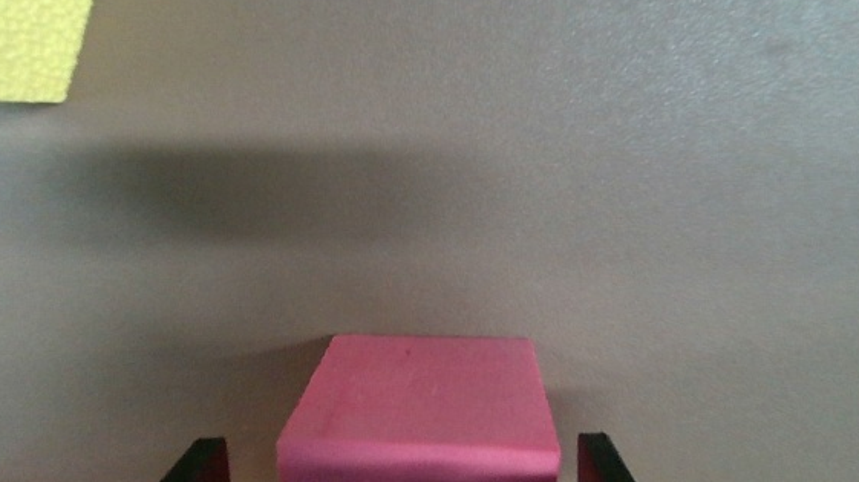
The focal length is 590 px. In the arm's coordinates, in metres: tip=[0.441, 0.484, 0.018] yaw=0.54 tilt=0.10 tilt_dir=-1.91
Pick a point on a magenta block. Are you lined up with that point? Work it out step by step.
Magenta block: pixel (414, 462)
Spot straight below the gripper: (405, 442)
Offset right in the image ≈ 0.007 m
Offset up in the image ≈ 0.018 m, after correcting for the viewing angle (in raw pixels, the point is below the landing spot)
Image right, in the arm's axes = (cos(yaw), sin(yaw)) = (cos(0.54), sin(0.54)) = (0.858, 0.514)
Image up, in the arm's axes = (-sin(yaw), cos(yaw)) = (-0.514, 0.858)
Move = offset right × image right + offset up × image up = 0.007 × (0.858, 0.514) + 0.018 × (-0.514, 0.858) = (-0.003, 0.019) m
Goal = tip + move = (0.441, 0.484) + (-0.003, 0.019) = (0.438, 0.503) m
Length of the move = √((-0.003)² + 0.019²) = 0.019 m
Lined up (within 0.02 m)? 0.019 < 0.02, so yes
